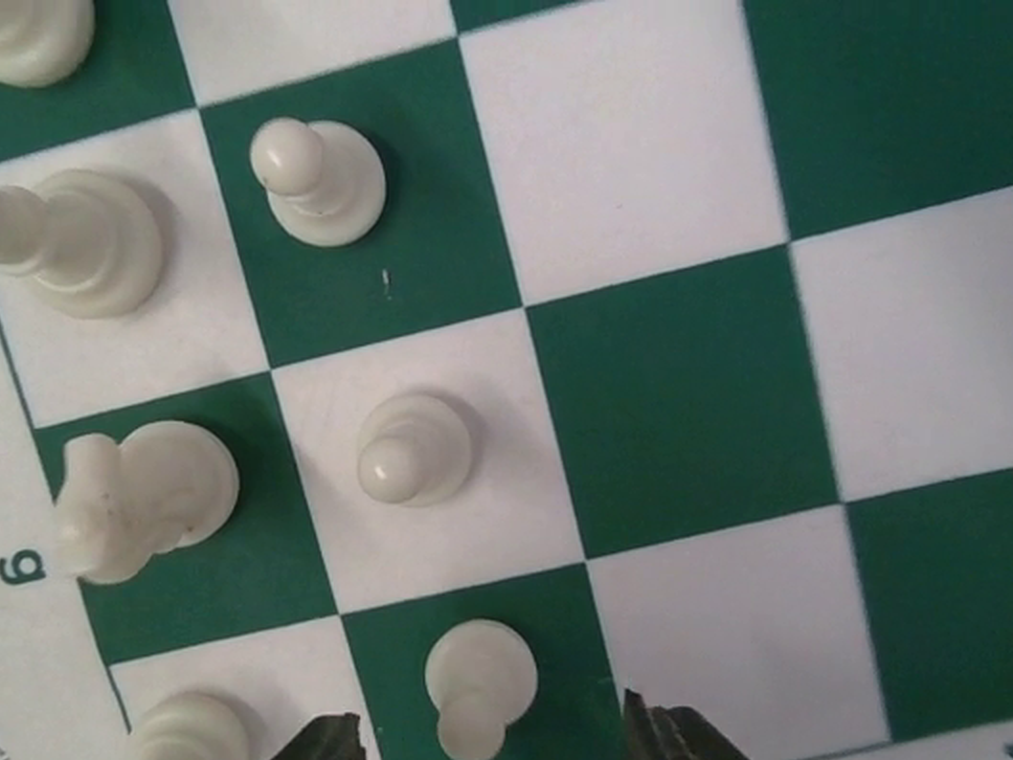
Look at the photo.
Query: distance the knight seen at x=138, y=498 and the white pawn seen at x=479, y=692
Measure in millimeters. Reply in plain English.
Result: I'd say 51 mm.
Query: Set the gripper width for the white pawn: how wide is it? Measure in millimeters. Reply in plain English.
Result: Maybe 15 mm.
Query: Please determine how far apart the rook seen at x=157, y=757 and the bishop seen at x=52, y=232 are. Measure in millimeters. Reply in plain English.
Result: I'd say 73 mm.
